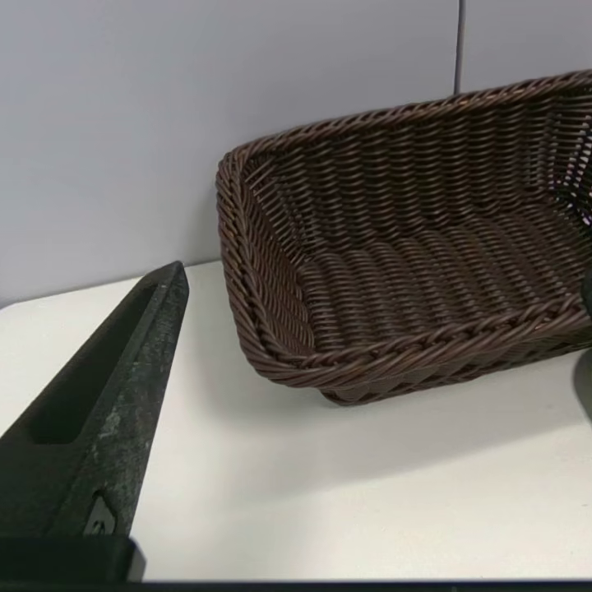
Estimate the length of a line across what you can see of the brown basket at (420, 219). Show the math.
Real size ≈ 18.8 cm
Edges: (474, 92), (532, 360)
Apparent size = √((532 - 474)² + (360 - 92)²) = 274 px
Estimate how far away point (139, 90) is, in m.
0.332
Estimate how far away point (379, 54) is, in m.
0.345
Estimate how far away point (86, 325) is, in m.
0.413
